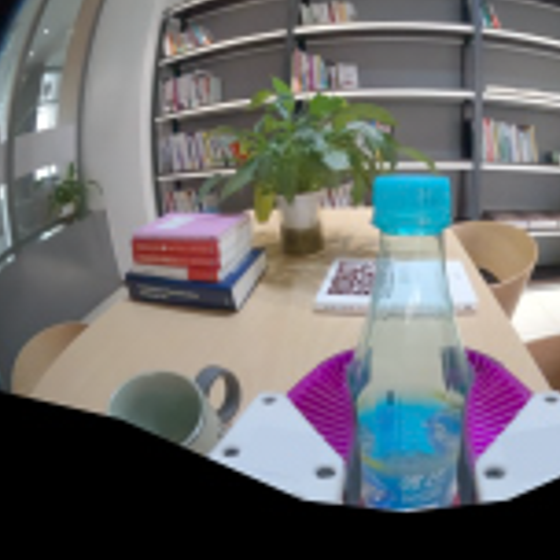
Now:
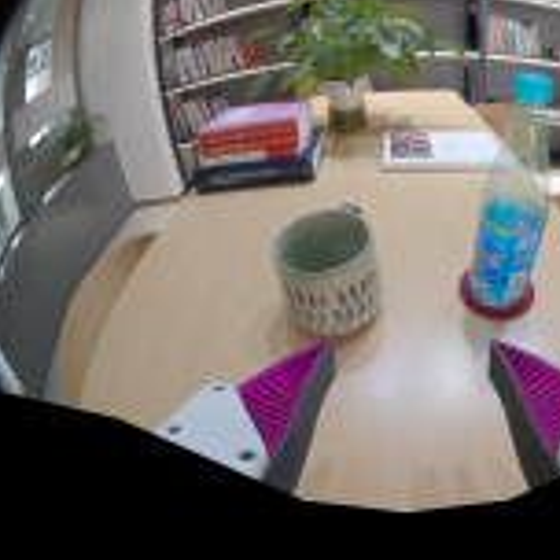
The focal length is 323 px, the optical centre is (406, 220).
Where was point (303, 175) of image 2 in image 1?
[223, 304]
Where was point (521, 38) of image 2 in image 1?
[517, 143]
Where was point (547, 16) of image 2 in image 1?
[544, 117]
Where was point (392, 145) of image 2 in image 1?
[335, 277]
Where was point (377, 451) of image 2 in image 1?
out of view
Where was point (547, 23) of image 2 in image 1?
[544, 125]
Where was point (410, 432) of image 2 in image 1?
out of view
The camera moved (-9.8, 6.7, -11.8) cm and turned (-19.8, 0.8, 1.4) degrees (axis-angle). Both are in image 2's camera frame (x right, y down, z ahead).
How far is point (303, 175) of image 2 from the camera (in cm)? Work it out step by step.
Match in image 1: (223, 304)
Lens distortion: too large to triangulate
Depth ≈ 56.0 cm
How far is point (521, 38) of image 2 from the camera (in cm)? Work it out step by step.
Match in image 1: (517, 143)
Lens distortion: too large to triangulate
Depth ≈ 178.0 cm
